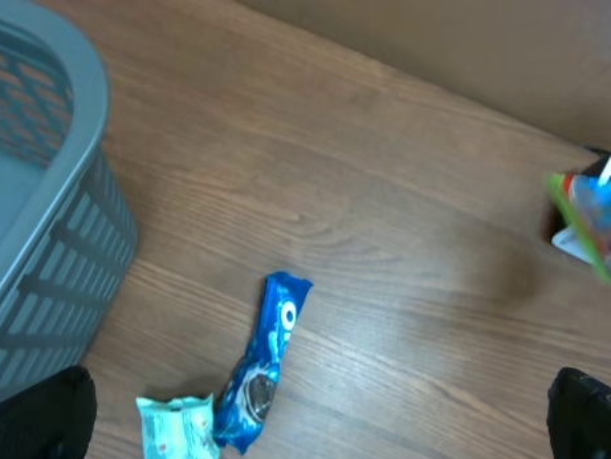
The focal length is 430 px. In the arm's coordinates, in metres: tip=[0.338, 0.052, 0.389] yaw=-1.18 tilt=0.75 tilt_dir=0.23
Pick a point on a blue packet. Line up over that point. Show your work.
Blue packet: at (248, 397)
Going straight down, the gripper lands at: (263, 371)
Offset right in the picture ≈ -0.015 m
Offset up in the picture ≈ -0.025 m
Picture right, in the arm's axes = (cos(yaw), sin(yaw)) = (cos(-1.18), sin(-1.18)) = (0.381, -0.925)
Picture up, in the arm's axes = (-sin(yaw), cos(yaw)) = (0.925, 0.381)
Move = offset right * picture right + offset up * picture up = -0.015 * (0.381, -0.925) + (-0.025) * (0.925, 0.381) = (-0.029, 0.004) m
New position = tip + move = (0.338, 0.052) + (-0.029, 0.004) = (0.309, 0.056) m
Length of the move = sqrt((-0.029)^2 + 0.004^2) = 0.029 m
Lined up before the move (within 0.02 m)? 0.029 >= 0.02, so no
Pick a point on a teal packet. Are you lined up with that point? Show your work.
Teal packet: at (179, 446)
Going straight down, the gripper lands at: (263, 371)
Offset right in the picture ≈ -0.077 m
Offset up in the picture ≈ -0.070 m
Picture right, in the arm's axes = (cos(yaw), sin(yaw)) = (cos(-1.18), sin(-1.18)) = (0.381, -0.925)
Picture up, in the arm's axes = (-sin(yaw), cos(yaw)) = (0.925, 0.381)
Move = offset right * picture right + offset up * picture up = -0.077 * (0.381, -0.925) + (-0.070) * (0.925, 0.381) = (-0.094, 0.045) m
New position = tip + move = (0.338, 0.052) + (-0.094, 0.045) = (0.244, 0.097) m
Length of the move = sqrt((-0.094)^2 + 0.045^2) = 0.104 m
Lined up (within 0.02 m)? 0.104 >= 0.02, so no
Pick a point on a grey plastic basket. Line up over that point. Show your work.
Grey plastic basket: at (15, 232)
Going straight down, the gripper lands at: (263, 371)
Offset right in the picture ≈ -0.134 m
Offset up in the picture ≈ 0.068 m
Picture right, in the arm's axes = (cos(yaw), sin(yaw)) = (cos(-1.18), sin(-1.18)) = (0.381, -0.925)
Picture up, in the arm's axes = (-sin(yaw), cos(yaw)) = (0.925, 0.381)
Move = offset right * picture right + offset up * picture up = -0.134 * (0.381, -0.925) + 0.068 * (0.925, 0.381) = (0.012, 0.150) m
New position = tip + move = (0.338, 0.052) + (0.012, 0.150) = (0.350, 0.202) m
Length of the move = sqrt(0.012^2 + 0.150^2) = 0.150 m
Lined up before the move (within 0.02 m)? 0.150 >= 0.02, so no
